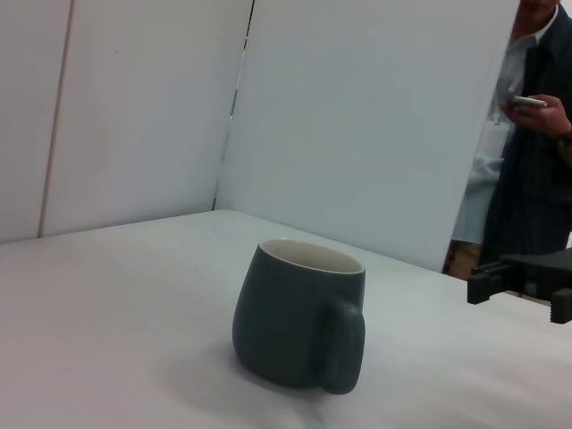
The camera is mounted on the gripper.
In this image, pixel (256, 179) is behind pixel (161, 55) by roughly nine inches.
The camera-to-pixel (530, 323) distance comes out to twenty-five inches.
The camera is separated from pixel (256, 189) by thirty-six inches.
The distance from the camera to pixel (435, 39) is thirty-one inches.
